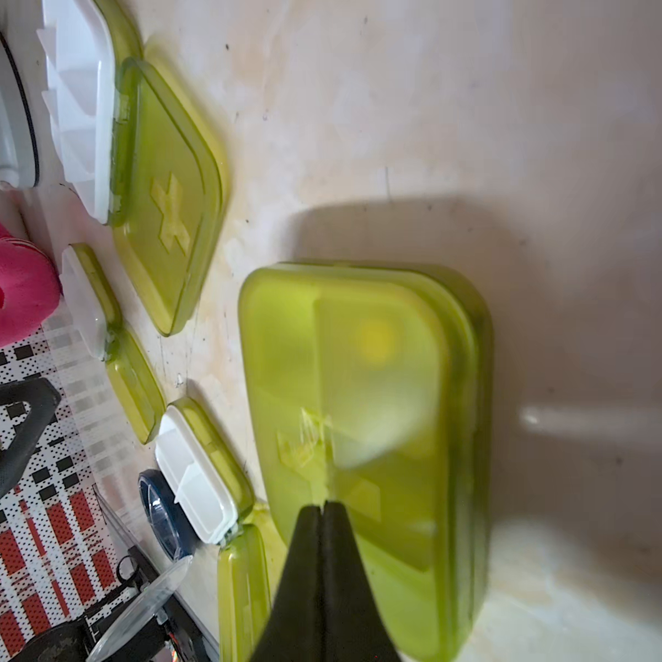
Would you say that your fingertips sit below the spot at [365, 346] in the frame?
Yes.

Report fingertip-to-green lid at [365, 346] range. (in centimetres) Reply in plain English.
The gap from the gripper tips to the green lid at [365, 346] is around 5.0 cm.

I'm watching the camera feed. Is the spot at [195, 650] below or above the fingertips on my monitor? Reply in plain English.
In the image, the spot at [195, 650] is below the fingertips.

